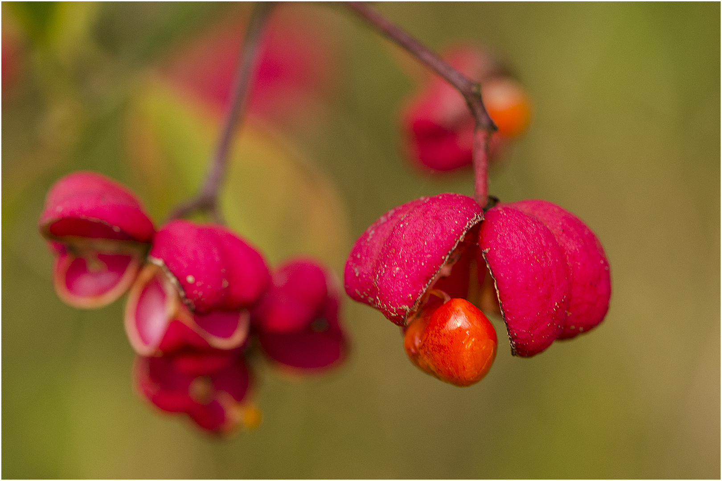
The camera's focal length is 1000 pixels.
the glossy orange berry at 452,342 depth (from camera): 5.1 cm
